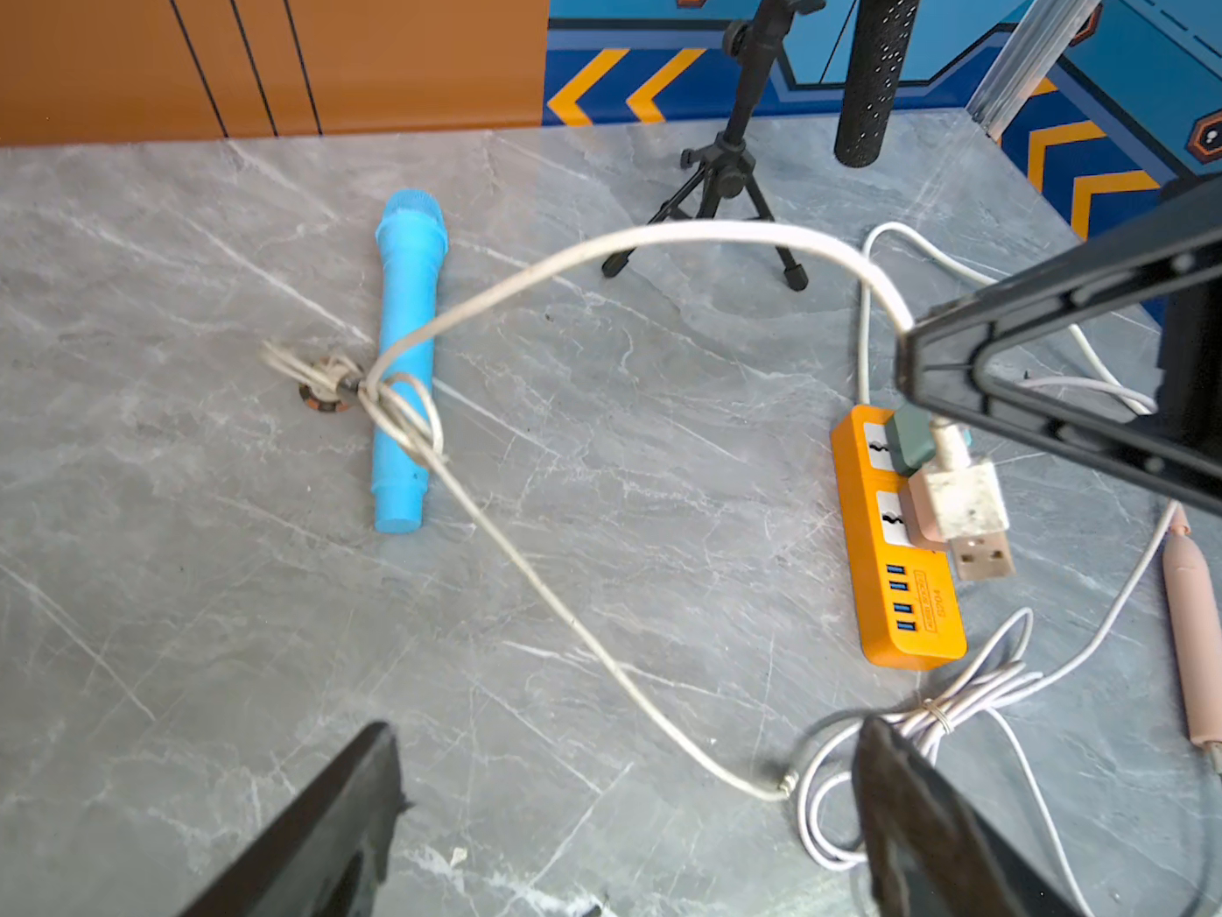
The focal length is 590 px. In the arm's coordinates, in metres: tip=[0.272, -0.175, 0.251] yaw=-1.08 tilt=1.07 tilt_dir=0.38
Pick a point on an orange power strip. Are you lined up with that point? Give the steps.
Orange power strip: at (902, 577)
Going straight down, the gripper lands at: (531, 808)
Gap right in the picture: about 0.210 m
Gap up in the picture: about 0.111 m
Picture right, in the arm's axes = (cos(yaw), sin(yaw)) = (cos(-1.08), sin(-1.08)) = (0.471, -0.882)
Picture up, in the arm's axes = (-sin(yaw), cos(yaw)) = (0.882, 0.471)
Move = gap right * picture right + gap up * picture up = 0.210 * (0.471, -0.882) + 0.111 * (0.882, 0.471) = (0.197, -0.133) m
Goal = tip + move = (0.272, -0.175) + (0.197, -0.133) = (0.469, -0.308) m
Distance to move = sqrt(0.197^2 + (-0.133)^2) = 0.238 m
Lined up (within 0.02 m)? 0.238 >= 0.02, so no
